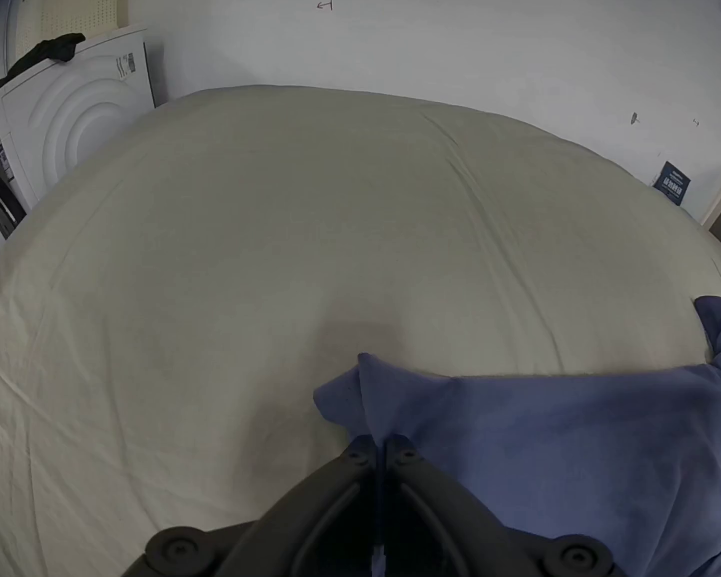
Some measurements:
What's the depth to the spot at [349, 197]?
roughly 9.8 in
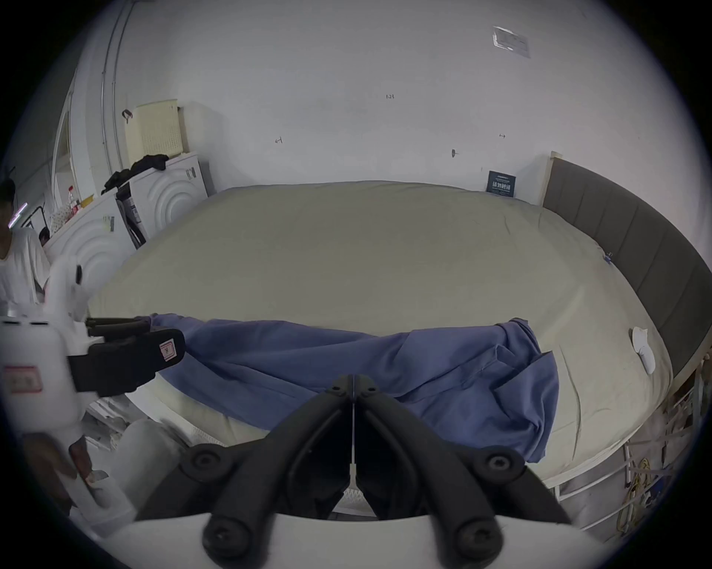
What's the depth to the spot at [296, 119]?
roughly 35.7 in
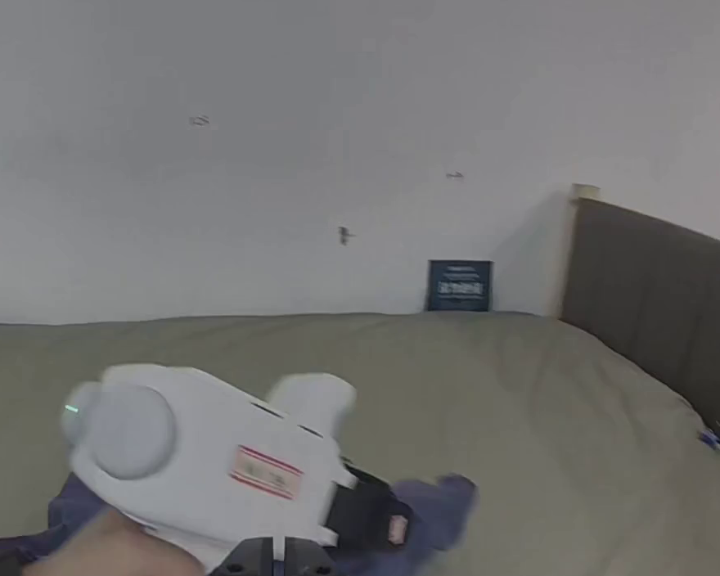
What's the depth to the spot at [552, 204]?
roughly 47.1 in
